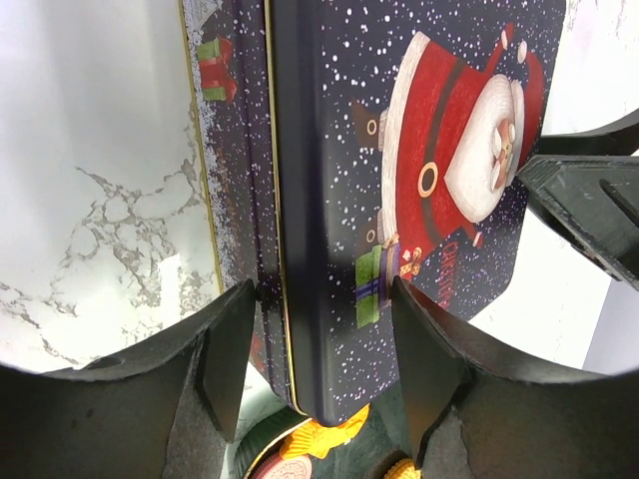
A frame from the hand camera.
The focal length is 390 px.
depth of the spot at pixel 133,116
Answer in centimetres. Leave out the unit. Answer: 14.1
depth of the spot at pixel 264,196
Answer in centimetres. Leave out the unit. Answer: 12.4
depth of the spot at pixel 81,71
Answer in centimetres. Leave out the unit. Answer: 12.7
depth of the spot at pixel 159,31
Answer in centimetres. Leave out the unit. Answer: 13.8
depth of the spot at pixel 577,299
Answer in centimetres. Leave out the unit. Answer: 54.2
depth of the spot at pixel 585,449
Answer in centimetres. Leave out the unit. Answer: 4.5
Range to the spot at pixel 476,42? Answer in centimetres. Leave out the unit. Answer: 14.4
